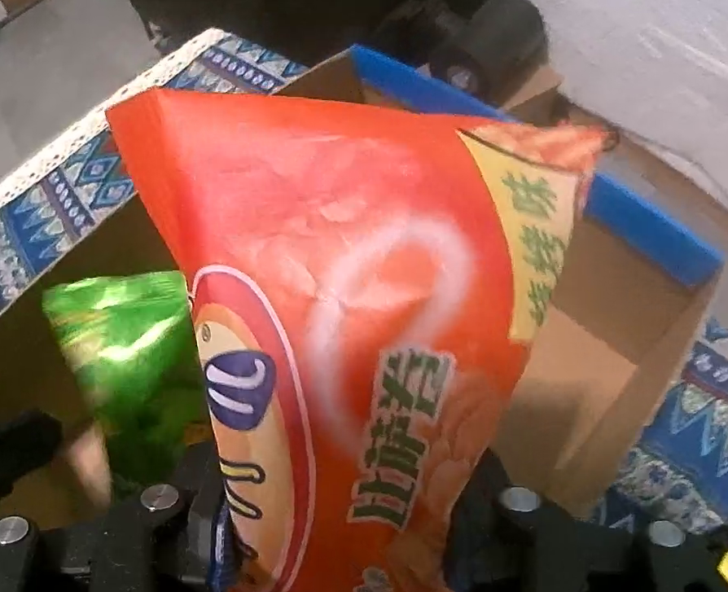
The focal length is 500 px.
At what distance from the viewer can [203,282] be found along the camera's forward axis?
66mm

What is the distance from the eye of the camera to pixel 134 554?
62 mm

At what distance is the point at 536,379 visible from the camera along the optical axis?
26.2 centimetres

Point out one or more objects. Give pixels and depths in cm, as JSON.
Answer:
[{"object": "orange chip bag", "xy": [372, 323], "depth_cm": 6.5}]

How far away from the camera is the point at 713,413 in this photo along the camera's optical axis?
22.4 centimetres

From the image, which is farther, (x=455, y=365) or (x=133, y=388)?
(x=133, y=388)

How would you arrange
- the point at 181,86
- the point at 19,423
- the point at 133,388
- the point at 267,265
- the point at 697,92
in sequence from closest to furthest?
the point at 267,265
the point at 19,423
the point at 133,388
the point at 181,86
the point at 697,92

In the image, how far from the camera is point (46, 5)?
5.130 ft

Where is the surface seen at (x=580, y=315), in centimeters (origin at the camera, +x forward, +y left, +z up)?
(26.7, -12.3, -1.2)

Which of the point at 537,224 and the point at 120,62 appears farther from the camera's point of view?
the point at 120,62

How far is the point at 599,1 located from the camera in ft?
2.093

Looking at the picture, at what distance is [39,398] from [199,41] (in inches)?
15.72

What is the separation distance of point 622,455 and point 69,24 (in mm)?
1975

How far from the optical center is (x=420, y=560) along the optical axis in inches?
3.32

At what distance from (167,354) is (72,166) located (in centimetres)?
30.2

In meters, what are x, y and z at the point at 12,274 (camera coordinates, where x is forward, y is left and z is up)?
(0.337, 0.285, 0.015)

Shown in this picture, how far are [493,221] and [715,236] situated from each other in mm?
871

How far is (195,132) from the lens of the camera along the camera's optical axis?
6.7 cm
